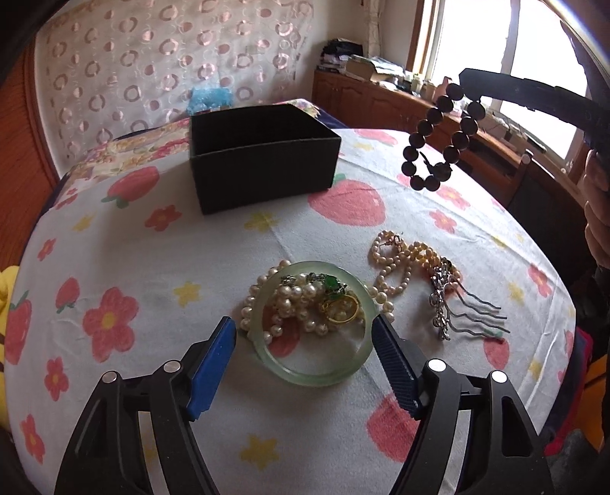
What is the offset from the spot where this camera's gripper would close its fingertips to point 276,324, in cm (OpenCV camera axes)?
(-1.6, 0.3, 0.0)

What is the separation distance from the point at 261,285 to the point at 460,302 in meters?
0.154

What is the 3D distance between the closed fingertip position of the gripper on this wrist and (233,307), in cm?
4.5

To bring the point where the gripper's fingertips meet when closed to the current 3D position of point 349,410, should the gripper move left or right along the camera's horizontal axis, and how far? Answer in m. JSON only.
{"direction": "right", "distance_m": 0.025}

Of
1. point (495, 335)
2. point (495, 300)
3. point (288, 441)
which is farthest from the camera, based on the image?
point (495, 300)

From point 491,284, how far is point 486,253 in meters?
0.045

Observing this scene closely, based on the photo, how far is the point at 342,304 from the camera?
5.29 inches

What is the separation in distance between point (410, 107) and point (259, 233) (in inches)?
59.16

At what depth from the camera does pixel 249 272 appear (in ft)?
0.518

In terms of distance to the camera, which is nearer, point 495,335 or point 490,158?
point 495,335

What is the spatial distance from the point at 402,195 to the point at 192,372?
25.3 centimetres

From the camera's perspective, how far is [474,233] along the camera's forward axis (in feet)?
0.714

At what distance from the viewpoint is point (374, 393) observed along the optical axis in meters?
0.114

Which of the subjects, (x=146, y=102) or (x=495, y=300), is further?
(x=146, y=102)

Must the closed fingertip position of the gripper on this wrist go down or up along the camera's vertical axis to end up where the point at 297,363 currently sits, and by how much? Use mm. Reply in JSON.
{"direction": "down", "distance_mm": 24}

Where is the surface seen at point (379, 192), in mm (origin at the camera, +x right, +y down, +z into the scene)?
(81, -72, 237)

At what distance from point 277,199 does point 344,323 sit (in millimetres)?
131

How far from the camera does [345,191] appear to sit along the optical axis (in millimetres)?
230

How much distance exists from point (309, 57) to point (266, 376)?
2.398m

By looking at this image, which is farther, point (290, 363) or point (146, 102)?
point (146, 102)

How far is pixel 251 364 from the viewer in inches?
4.70

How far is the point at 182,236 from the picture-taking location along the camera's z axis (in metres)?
0.172

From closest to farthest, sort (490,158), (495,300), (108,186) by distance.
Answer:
(495,300), (108,186), (490,158)

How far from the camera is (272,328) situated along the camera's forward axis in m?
0.129

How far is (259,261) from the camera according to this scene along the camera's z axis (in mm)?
165

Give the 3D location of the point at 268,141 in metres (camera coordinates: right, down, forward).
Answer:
(-0.046, -0.150, 0.269)

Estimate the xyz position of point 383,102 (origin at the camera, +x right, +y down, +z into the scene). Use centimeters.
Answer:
(54.5, -108.0, 128.9)
